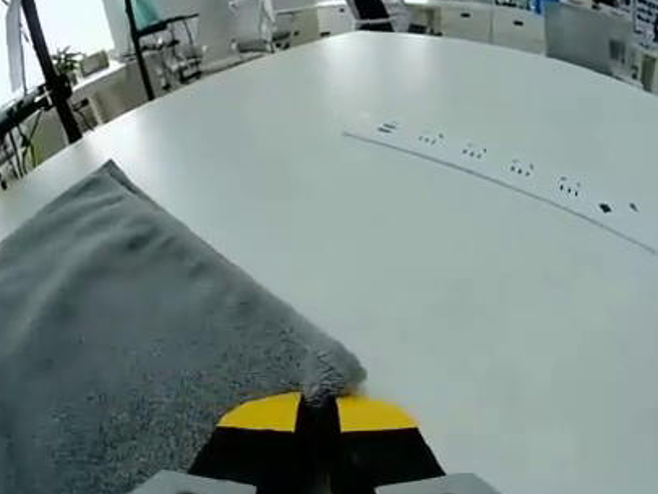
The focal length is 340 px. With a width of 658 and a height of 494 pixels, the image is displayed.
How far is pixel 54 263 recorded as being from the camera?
19.9 centimetres

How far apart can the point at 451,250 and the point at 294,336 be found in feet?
0.33

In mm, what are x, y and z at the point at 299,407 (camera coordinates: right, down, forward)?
(-9, 51, 99)

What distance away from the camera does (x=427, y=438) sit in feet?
0.36

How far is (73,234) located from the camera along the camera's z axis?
0.23 m

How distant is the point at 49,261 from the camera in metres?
0.20

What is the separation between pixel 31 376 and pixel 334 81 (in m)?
0.47

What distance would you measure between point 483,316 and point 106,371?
0.599 feet

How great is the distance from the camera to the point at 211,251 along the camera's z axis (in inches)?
7.40

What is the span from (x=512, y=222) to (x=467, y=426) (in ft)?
0.43

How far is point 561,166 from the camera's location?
0.23 m

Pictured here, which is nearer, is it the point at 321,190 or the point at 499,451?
the point at 499,451

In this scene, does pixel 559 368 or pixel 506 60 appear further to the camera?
pixel 506 60

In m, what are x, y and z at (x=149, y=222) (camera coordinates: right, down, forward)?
(-0.124, -0.017, 0.214)

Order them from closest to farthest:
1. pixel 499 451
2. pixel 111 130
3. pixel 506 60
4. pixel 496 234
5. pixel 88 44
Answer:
pixel 499 451
pixel 496 234
pixel 111 130
pixel 506 60
pixel 88 44

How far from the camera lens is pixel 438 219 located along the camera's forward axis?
0.657 feet

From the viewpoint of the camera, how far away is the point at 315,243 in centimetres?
19.7

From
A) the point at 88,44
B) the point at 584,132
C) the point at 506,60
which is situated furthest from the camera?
the point at 88,44

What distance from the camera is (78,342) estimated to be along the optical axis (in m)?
0.14

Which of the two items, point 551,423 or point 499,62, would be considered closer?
point 551,423

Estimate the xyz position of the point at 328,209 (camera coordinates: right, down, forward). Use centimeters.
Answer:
(0.0, -2.4, 21.9)

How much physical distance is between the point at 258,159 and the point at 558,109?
360mm

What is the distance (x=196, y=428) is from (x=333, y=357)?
0.201ft
